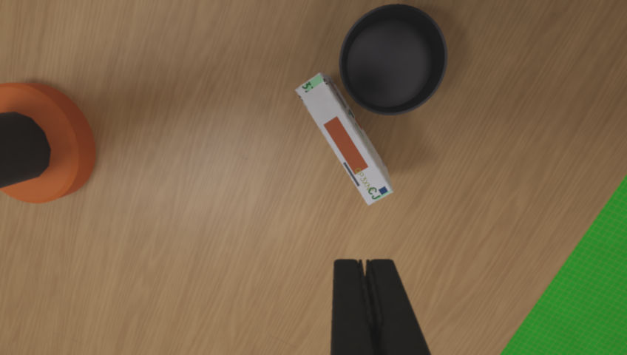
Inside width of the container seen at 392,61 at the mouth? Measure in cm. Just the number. 6
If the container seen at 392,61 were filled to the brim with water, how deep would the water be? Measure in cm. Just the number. 3
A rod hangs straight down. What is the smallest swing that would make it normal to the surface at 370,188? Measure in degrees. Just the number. 0
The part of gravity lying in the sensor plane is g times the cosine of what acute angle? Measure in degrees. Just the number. 74
